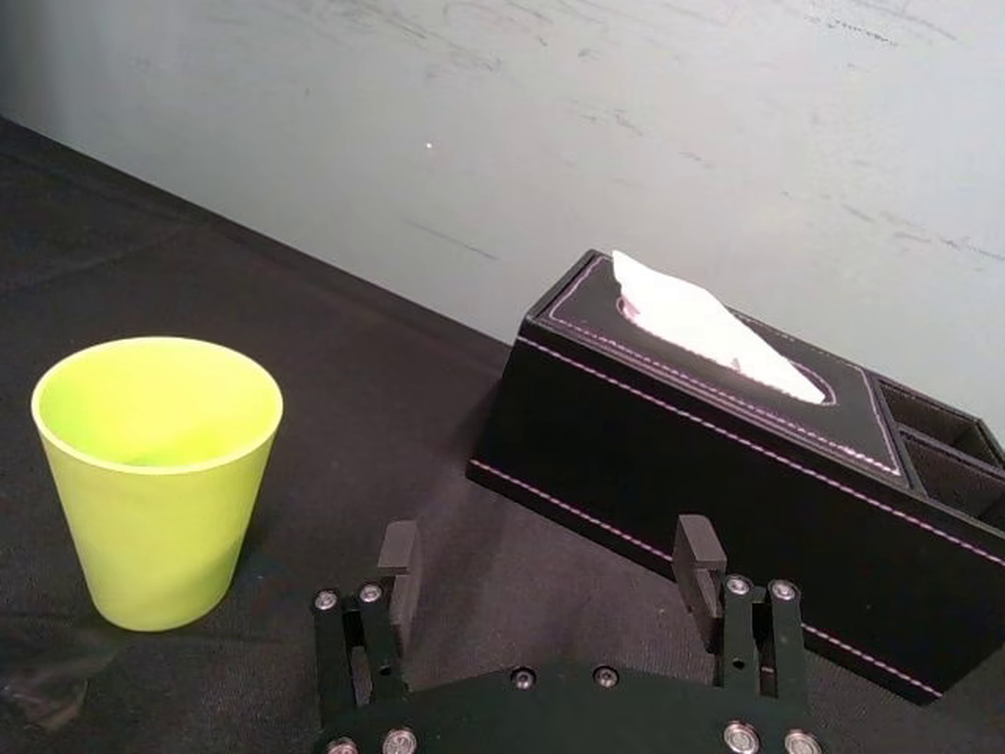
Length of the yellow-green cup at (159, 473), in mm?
around 94 mm
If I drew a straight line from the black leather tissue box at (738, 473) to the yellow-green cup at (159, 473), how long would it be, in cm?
around 21 cm
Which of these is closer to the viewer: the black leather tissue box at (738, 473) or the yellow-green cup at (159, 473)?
the yellow-green cup
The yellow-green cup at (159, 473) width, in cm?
around 6 cm
